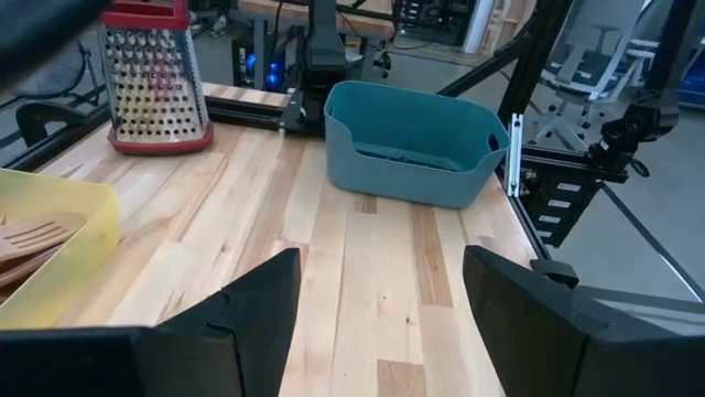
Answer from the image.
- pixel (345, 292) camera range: 0.413m
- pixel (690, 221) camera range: 2.423m
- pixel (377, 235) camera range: 0.500m
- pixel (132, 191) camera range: 0.498m
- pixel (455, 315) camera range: 0.408m
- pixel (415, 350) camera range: 0.367m
